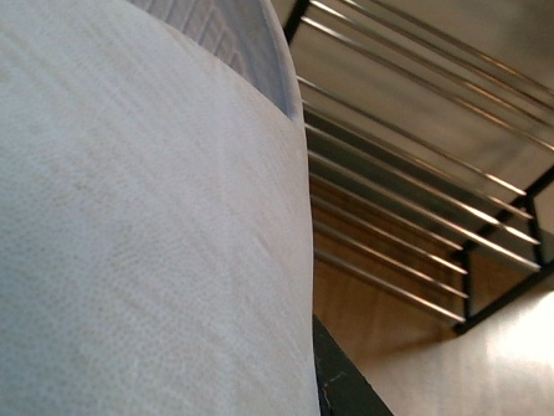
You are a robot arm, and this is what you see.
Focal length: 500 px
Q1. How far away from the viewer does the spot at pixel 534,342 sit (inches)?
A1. It's roughly 33.2 in from the lens.

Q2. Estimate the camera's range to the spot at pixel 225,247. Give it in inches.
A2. Roughly 2.5 in.

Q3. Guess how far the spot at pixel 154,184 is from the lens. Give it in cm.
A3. 6.1 cm or so.

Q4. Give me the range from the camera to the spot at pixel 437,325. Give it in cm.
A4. 79.8 cm or so.

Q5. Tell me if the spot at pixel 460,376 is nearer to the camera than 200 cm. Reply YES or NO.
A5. YES

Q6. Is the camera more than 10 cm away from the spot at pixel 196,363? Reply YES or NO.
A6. NO

